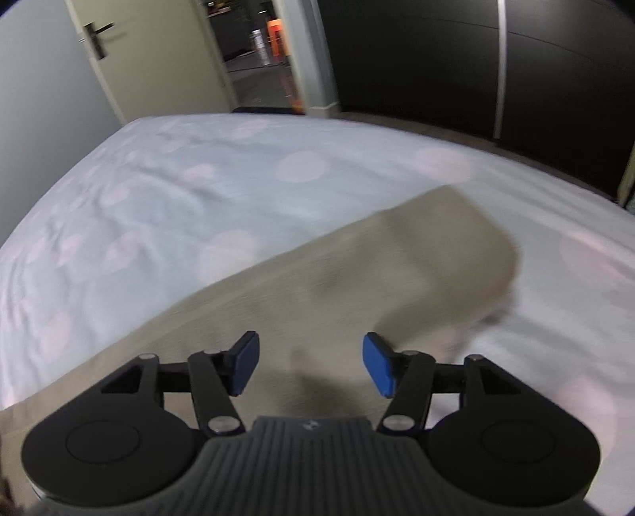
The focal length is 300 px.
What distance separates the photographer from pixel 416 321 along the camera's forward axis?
0.15 meters

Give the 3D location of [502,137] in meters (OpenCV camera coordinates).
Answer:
(0.739, -0.510, 0.903)

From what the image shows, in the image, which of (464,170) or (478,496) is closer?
(478,496)

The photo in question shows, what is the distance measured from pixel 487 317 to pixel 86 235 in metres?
0.52

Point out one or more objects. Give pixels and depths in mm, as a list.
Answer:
- door (131,52): 1019 mm
- pale blue sheet (158,191): 376 mm

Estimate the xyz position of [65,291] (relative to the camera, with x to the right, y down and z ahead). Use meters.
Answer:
(-0.335, 0.033, 0.290)

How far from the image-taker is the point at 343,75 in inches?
45.24

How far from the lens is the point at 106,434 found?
44 millimetres

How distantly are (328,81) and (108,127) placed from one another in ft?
3.94

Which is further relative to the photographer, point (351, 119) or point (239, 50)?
point (239, 50)

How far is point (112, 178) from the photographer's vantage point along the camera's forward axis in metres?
0.48

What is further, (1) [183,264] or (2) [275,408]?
(1) [183,264]

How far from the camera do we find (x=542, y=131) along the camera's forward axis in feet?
2.45

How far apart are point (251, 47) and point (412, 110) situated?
3.55 metres

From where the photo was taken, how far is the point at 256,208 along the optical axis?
0.30 metres

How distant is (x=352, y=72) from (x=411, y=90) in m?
0.29

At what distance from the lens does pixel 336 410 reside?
149mm

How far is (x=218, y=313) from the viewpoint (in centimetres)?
18.8
